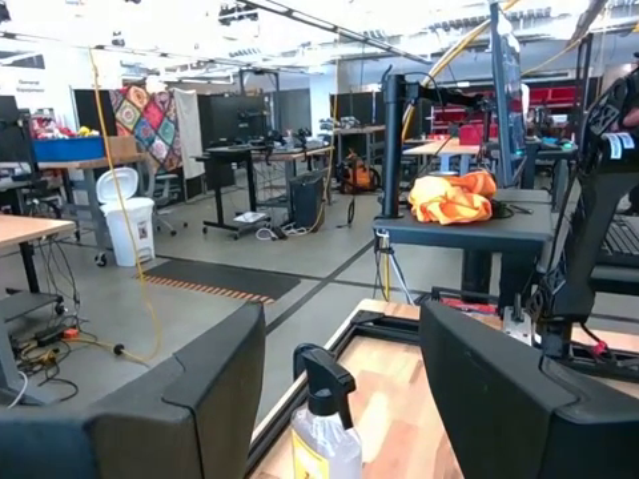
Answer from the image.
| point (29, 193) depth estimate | 2.8m |
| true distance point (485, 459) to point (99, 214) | 4.5m |
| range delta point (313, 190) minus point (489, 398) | 4.9m |
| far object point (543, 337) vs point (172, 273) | point (172, 273) |
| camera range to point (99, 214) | 4.0m |
